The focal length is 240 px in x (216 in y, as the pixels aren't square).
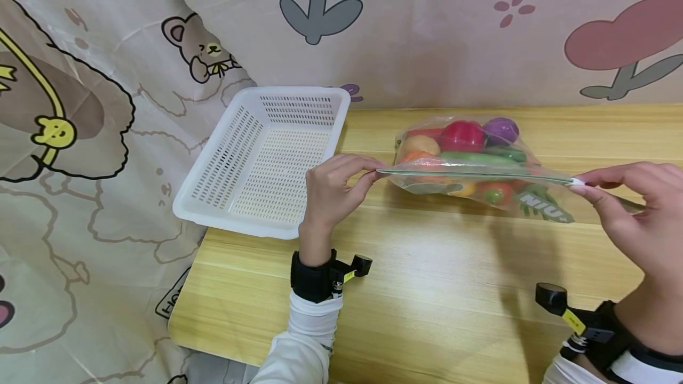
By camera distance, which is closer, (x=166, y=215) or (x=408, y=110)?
(x=166, y=215)

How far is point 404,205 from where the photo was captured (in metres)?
0.470

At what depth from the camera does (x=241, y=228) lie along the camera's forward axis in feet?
1.302

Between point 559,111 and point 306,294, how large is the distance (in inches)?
23.88

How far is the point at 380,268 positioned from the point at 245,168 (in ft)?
1.259

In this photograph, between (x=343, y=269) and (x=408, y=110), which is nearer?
(x=343, y=269)

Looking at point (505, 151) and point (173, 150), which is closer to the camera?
point (505, 151)

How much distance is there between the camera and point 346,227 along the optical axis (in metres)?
0.470

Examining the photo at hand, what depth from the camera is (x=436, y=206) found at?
1.495 feet

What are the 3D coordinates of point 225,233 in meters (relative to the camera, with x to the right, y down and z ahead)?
(-0.237, 0.095, 0.513)

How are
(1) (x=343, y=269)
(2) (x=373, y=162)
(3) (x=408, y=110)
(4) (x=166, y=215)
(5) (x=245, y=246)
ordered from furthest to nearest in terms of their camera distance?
(3) (x=408, y=110), (5) (x=245, y=246), (4) (x=166, y=215), (1) (x=343, y=269), (2) (x=373, y=162)

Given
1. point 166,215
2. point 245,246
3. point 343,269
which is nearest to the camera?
point 343,269

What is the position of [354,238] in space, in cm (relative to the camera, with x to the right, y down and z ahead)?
(3.2, 9.4, 45.6)

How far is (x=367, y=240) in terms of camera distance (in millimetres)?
449

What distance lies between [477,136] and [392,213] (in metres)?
0.210

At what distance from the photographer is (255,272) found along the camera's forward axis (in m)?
0.462

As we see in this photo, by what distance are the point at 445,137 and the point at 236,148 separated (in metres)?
0.434

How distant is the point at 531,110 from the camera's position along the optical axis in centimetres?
49.8

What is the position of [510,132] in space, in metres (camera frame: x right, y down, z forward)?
(0.292, -0.113, 0.412)

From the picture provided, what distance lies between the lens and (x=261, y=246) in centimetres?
48.9

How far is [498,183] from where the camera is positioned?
0.352m

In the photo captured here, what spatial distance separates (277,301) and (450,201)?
0.369 m

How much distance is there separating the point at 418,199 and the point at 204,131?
1.551 feet
